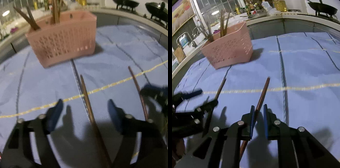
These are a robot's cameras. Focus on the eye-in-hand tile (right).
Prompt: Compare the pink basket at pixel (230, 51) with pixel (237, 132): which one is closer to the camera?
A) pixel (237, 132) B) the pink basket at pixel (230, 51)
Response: A) pixel (237, 132)

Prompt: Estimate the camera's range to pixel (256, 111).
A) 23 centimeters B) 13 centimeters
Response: B) 13 centimeters

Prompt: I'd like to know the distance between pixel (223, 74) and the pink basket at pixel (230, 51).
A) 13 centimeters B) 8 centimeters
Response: B) 8 centimeters

